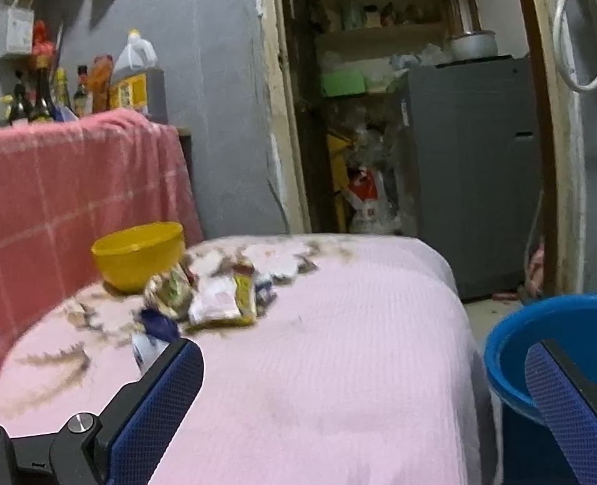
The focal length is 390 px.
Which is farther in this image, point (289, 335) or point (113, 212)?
point (113, 212)

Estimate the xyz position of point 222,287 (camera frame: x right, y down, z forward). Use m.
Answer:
(-0.072, 0.042, 0.353)

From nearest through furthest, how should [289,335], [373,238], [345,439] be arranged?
[345,439] → [289,335] → [373,238]

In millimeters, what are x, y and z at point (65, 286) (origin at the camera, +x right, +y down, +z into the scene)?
(-328, 63, 464)

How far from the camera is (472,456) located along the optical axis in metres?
0.189

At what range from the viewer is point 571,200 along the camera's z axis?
31.10 inches

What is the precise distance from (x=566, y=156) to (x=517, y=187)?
0.374 metres

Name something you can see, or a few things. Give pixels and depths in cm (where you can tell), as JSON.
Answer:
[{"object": "grey fridge", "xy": [471, 170], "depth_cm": 114.7}, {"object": "open doorway", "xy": [403, 64]}, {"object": "yellow bowl", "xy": [138, 254], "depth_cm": 45.0}]

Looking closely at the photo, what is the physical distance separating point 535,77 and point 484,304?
2.639 ft

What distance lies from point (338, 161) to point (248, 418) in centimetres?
163.3

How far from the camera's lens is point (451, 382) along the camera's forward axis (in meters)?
0.215

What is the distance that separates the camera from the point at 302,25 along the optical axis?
157.1 centimetres

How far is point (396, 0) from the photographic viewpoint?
1.812 m

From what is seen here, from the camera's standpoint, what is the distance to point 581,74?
68.2 centimetres

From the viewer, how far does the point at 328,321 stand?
1.018 ft

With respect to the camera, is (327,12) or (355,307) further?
(327,12)

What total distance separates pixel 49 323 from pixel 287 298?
28.3cm

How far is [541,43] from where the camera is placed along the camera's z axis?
2.417ft
